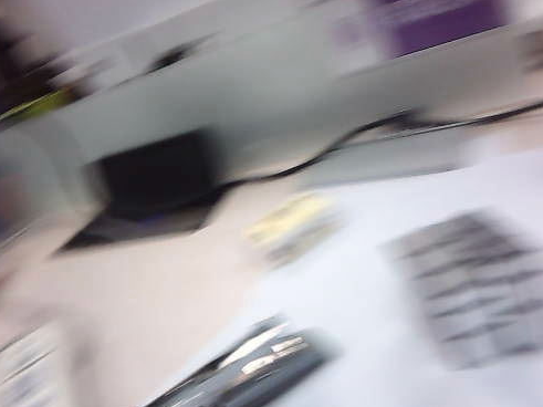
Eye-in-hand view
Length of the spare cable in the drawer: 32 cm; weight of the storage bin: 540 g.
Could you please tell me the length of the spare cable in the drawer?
32 cm
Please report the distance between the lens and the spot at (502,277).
Approx. 258 millimeters.
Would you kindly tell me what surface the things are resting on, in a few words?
A pale desk, partly white
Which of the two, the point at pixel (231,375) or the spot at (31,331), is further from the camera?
The spot at (31,331).
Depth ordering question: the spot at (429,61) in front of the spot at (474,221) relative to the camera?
No.
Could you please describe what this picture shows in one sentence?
It is a very blurry, tilted view of a desk with a black device standing near a pale partition, a dark cable, a small yellowish object, a grey object with darker rows, and a shiny dark object at the bottom edge.
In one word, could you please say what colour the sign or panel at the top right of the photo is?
Purple
